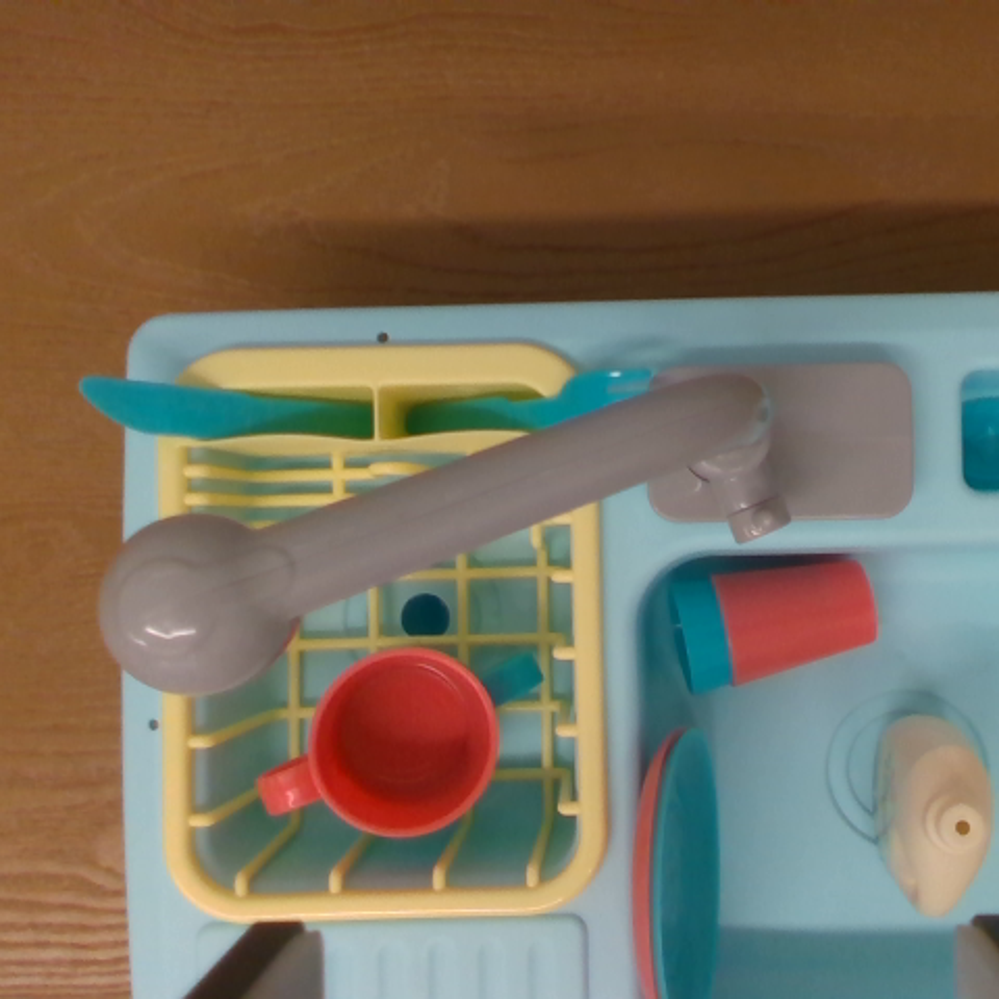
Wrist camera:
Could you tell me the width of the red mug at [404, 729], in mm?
57
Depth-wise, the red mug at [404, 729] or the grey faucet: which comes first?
grey faucet
